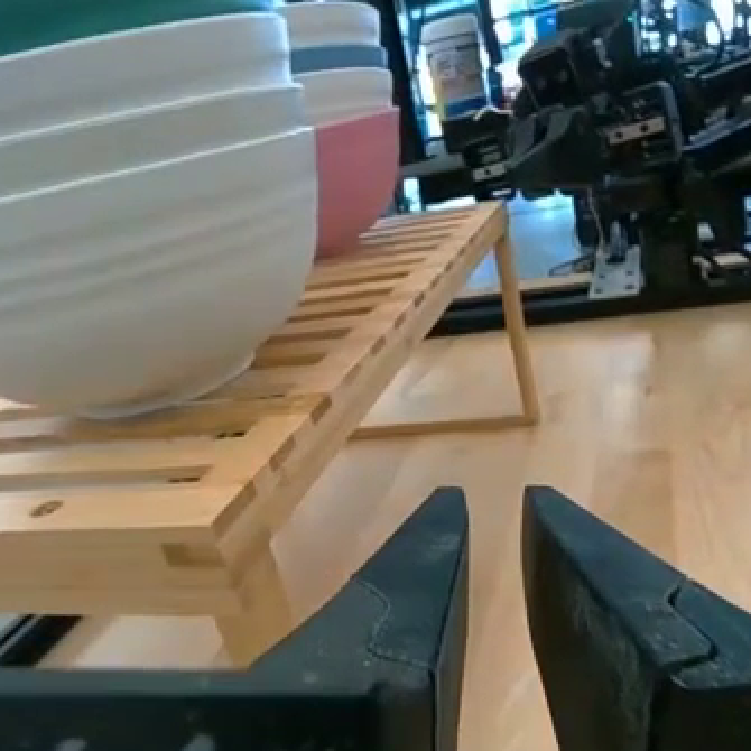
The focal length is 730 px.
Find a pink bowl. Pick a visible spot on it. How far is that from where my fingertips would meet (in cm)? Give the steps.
Where the fingertips would meet: at (503, 529), depth ≈ 11.0 cm
Pink bowl: at (357, 144), depth ≈ 40.3 cm
Ahead = object depth - fingertip depth = 40.3 - 11.0 = 29.3 cm
Right of the fingertips ≈ -5.4 cm
Down from the fingertips ≈ -16.2 cm
Total distance = √(ahead² + right² + down²) = √(29.3² + (-5.4)² + (-16.2)²) = 33.9 cm
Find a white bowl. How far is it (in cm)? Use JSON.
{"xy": [95, 292], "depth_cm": 18.7}
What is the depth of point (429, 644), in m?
0.062
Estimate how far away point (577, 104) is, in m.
0.573
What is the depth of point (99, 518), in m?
0.174
